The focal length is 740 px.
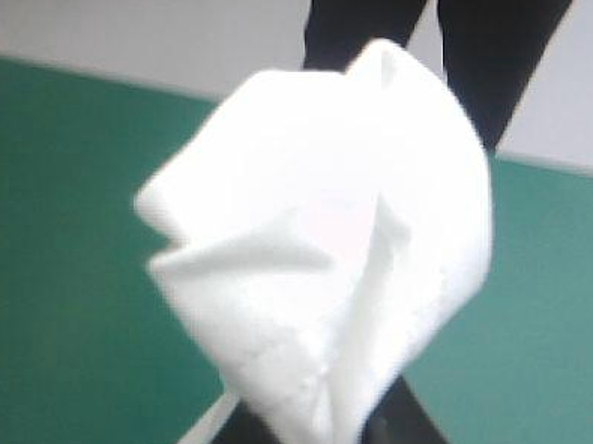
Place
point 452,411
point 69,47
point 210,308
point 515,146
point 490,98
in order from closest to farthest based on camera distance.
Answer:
point 210,308 < point 452,411 < point 490,98 < point 515,146 < point 69,47

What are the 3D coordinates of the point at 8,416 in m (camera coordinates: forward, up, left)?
(0.565, -0.145, 0.214)

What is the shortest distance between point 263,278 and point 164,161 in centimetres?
63.9

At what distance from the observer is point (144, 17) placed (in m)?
2.304

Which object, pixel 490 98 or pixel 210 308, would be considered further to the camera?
pixel 490 98

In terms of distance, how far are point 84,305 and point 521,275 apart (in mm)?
366

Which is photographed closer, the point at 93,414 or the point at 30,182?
the point at 93,414

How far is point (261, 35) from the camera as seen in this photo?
220.9cm

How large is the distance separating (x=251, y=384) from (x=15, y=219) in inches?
25.18

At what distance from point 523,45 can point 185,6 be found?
1421 mm

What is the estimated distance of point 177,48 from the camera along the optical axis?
7.180 ft

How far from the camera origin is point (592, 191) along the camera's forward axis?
675 millimetres

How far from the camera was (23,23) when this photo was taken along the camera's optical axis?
7.590 ft

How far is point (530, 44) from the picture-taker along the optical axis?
116.0cm

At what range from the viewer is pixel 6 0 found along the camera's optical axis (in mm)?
2405

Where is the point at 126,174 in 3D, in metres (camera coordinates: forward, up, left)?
(0.728, 0.046, 0.165)

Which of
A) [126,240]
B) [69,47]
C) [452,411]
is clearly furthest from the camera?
[69,47]

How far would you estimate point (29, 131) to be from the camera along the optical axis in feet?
2.551

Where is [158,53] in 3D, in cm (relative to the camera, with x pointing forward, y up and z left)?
(217.8, 49.3, 40.2)

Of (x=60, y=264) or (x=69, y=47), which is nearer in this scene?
(x=60, y=264)

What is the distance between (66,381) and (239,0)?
1.939 meters

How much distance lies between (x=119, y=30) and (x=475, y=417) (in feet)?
6.509

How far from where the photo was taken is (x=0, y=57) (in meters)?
0.865
